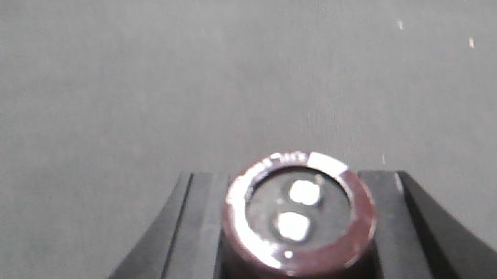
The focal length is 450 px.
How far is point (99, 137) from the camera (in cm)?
46.5
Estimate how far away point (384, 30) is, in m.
0.644
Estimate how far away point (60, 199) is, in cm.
41.1
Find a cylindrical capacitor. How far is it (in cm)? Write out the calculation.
Location: (299, 224)
Edge pixels: (224, 234), (372, 234)
Size in pixels = 372 − 224 = 148 px
Real size ≈ 2.8 cm
Depth = focal length × real size ÷ size in pixels = 450 × 2.8 ÷ 148 = 8.5 cm
